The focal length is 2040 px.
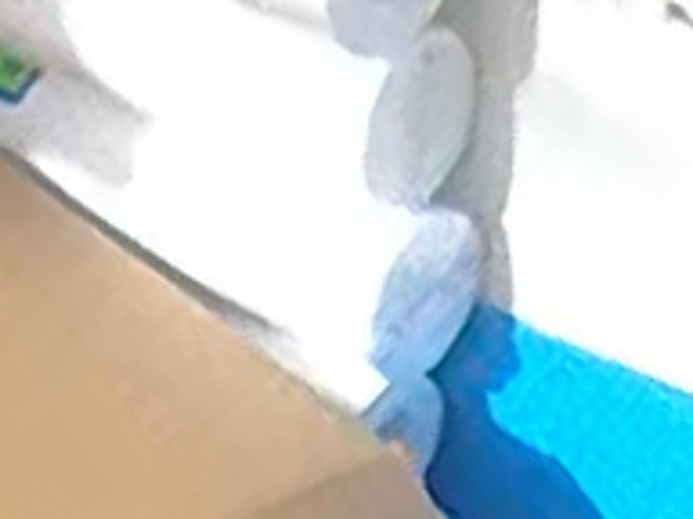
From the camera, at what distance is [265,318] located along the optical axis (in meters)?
0.730

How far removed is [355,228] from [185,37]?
9.6 cm

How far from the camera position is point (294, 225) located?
728 millimetres

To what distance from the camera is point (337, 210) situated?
2.373 ft

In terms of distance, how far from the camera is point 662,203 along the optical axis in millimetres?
672

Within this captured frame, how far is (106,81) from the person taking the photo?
2.455 feet

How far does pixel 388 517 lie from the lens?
0.654 metres

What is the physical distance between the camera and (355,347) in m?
0.716

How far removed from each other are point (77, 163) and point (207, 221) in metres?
0.059

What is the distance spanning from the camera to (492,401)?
744mm

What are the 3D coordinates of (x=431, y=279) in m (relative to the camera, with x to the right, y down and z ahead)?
(0.029, 0.007, 0.712)

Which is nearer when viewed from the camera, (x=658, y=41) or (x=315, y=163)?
(x=658, y=41)

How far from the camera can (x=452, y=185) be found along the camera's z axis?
714 mm

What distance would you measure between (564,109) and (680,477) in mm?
134

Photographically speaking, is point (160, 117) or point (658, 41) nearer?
point (658, 41)

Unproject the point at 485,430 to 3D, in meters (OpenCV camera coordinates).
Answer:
(0.051, 0.063, 0.767)

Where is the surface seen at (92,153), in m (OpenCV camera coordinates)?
(-0.095, -0.040, 0.755)

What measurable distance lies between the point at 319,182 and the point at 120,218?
7.6 cm

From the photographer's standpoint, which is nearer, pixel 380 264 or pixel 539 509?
pixel 380 264

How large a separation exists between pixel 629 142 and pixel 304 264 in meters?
0.126

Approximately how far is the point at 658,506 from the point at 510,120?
14.5 centimetres
